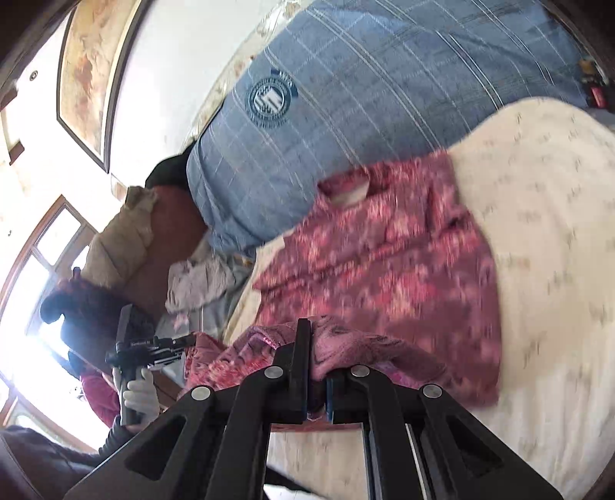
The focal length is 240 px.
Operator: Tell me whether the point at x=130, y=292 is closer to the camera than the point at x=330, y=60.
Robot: nope
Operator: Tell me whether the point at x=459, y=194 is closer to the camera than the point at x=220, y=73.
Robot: yep
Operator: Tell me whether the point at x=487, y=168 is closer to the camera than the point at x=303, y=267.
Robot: yep
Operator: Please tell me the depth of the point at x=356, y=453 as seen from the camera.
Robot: about 0.150 m
